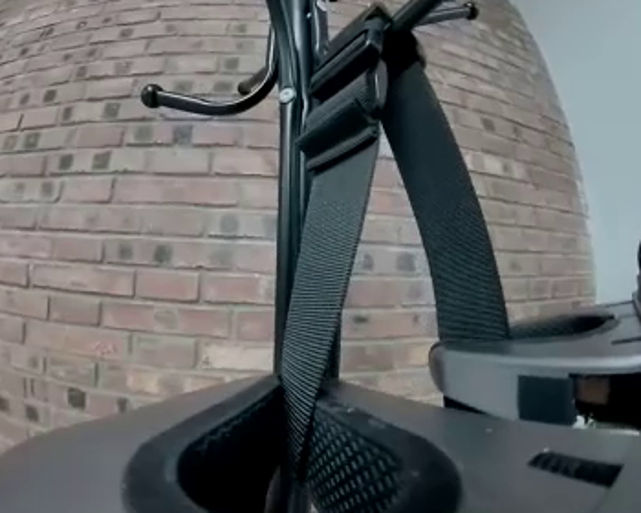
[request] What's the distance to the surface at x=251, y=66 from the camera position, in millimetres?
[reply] 502 millimetres.
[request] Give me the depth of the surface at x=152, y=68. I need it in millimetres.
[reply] 451 millimetres.
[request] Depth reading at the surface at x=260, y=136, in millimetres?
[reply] 490 millimetres.
